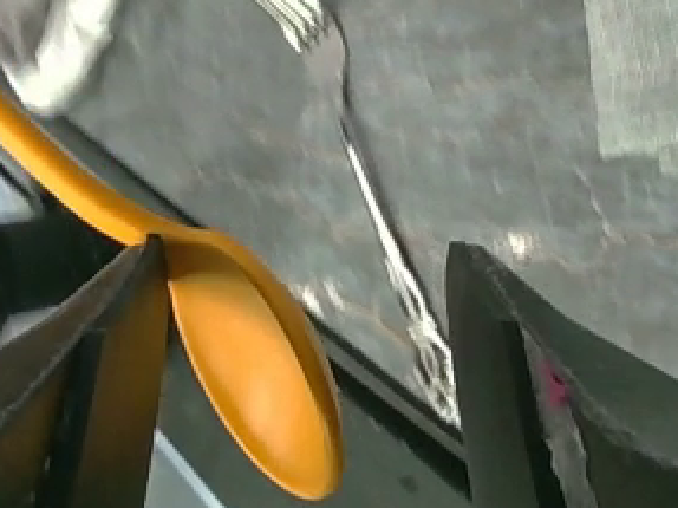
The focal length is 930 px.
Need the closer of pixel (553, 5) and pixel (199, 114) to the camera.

Pixel (553, 5)

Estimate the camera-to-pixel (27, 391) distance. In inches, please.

Roughly 3.5 inches

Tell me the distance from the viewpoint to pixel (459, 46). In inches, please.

Roughly 12.8 inches

